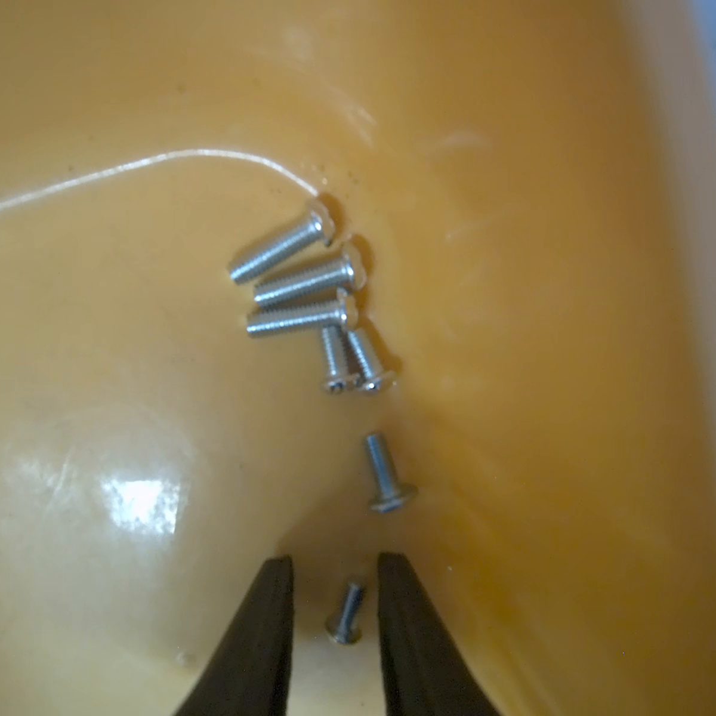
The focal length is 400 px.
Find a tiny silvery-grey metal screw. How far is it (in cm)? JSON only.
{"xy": [309, 230], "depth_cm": 8.4}
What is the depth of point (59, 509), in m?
0.09
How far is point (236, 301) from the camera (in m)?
0.09
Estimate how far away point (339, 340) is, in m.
0.09
